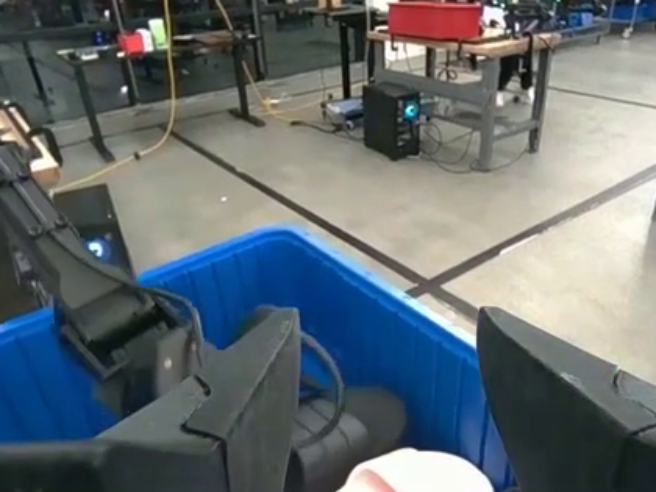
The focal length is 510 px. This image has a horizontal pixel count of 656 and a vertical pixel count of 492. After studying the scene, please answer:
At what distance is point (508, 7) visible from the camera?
3.291 meters

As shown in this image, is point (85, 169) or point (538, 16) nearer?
point (538, 16)

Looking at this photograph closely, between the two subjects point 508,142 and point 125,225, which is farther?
point 508,142

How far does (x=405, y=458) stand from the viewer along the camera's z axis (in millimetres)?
469

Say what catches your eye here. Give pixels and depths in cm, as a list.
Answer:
- bin (370, 297): 57.5 cm

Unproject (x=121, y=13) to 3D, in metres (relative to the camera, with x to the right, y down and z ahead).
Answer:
(-1.740, -1.964, 4.338)

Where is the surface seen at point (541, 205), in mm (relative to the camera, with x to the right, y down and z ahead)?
(1273, -243, 2976)

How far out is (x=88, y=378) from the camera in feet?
1.981

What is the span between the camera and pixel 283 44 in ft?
17.742

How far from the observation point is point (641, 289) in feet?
7.297

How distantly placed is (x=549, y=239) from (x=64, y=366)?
253.0cm

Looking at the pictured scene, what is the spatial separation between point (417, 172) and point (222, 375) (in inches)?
137.25

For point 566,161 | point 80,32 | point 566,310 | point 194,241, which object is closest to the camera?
point 566,310

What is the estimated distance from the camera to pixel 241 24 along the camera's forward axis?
16.433 ft

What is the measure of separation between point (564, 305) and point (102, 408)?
6.612ft

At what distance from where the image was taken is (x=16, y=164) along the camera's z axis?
0.472 meters

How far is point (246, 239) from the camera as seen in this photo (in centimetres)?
69.0

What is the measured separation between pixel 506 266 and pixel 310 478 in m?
2.185
